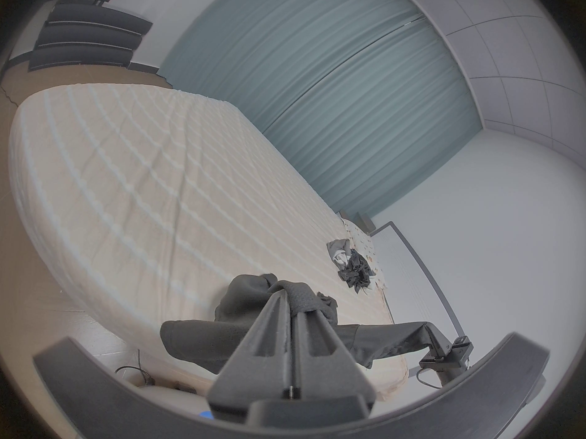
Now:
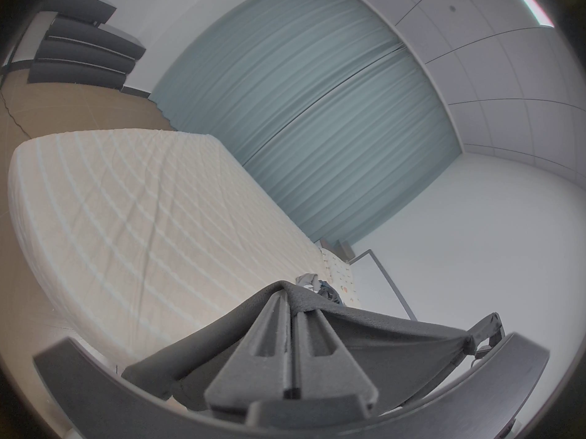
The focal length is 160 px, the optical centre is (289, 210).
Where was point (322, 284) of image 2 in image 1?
[352, 250]
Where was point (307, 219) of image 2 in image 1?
[328, 190]
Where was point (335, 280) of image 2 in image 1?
[360, 250]
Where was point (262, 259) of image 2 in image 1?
[295, 221]
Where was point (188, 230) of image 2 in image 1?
[221, 184]
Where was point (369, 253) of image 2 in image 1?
[390, 225]
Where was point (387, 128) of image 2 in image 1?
[409, 98]
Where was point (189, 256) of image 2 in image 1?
[226, 211]
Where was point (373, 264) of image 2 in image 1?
[395, 235]
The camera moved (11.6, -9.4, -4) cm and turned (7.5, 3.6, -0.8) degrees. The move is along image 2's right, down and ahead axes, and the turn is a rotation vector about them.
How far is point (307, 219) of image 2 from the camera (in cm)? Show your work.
Same point in image 1: (328, 190)
Lens distortion: small
Without the rotation = (328, 190) rotated by (-7.5, -3.6, 0.8) degrees = (317, 212)
Disparity in x = 317 - 307 = 10 px
Pixels from centre = 317 - 289 = 28 px
Depth = (focal length * move right - pixels from centre * move ahead) / disparity = (160 * 11.6 - 28 * (-4)) / 10 = (1856 - (-112)) / 10 = 1968 / 10 = 196.8 cm
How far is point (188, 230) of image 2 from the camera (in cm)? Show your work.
Same point in image 1: (221, 184)
Lens distortion: too large to triangulate
Depth by eye: about 51.0 cm
